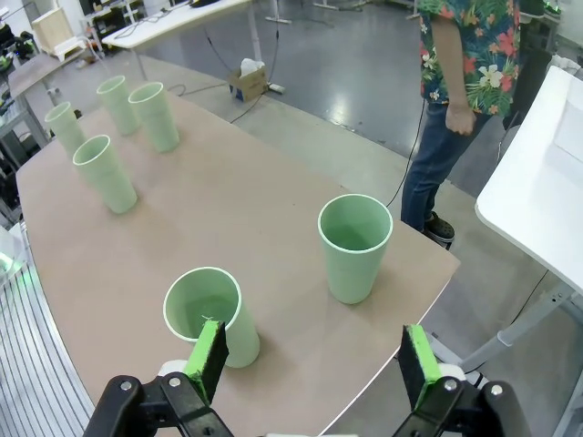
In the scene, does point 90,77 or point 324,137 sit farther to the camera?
point 90,77

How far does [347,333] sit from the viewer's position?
1.511 feet

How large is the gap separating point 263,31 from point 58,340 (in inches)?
162.71

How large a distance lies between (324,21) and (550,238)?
4.229 m

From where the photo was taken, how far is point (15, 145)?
210.2 cm

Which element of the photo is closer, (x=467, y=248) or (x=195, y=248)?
(x=195, y=248)

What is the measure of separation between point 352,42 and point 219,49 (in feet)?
5.038

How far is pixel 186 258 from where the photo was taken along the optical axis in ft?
1.872

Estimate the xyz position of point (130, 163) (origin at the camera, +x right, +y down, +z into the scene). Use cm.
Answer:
(-41.8, -17.3, 76.3)

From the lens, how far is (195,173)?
0.705 metres

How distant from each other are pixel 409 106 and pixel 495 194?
2.019m

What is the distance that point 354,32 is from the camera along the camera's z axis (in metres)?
3.382

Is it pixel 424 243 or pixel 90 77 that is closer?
pixel 424 243

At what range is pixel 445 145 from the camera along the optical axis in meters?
1.023

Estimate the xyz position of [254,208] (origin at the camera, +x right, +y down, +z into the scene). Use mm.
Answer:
(-73, -41, 623)

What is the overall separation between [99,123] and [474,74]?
3.897ft

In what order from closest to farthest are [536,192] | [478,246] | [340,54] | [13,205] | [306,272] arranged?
1. [306,272]
2. [536,192]
3. [478,246]
4. [13,205]
5. [340,54]

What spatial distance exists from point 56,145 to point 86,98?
10.300 ft

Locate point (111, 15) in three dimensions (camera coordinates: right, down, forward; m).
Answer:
(-2.907, -3.464, 3.866)

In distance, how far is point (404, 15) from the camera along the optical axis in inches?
149.64

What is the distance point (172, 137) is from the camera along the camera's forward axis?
2.479ft

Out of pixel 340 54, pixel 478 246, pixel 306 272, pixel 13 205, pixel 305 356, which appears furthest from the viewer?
pixel 340 54

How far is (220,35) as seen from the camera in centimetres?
372.6
